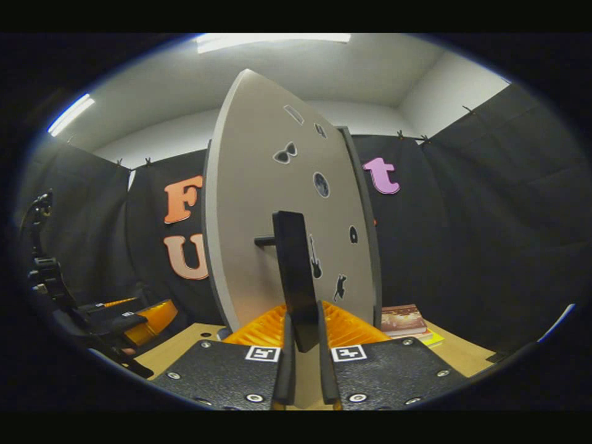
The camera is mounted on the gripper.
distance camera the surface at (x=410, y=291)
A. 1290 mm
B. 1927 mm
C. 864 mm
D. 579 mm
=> C
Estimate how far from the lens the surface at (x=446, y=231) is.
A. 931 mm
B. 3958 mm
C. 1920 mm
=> A
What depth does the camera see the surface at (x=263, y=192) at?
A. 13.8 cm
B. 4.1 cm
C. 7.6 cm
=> A
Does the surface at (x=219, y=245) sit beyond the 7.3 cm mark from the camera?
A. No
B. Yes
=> B
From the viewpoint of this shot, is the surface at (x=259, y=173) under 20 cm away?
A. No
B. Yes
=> B
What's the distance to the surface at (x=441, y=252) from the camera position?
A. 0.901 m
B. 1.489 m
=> A
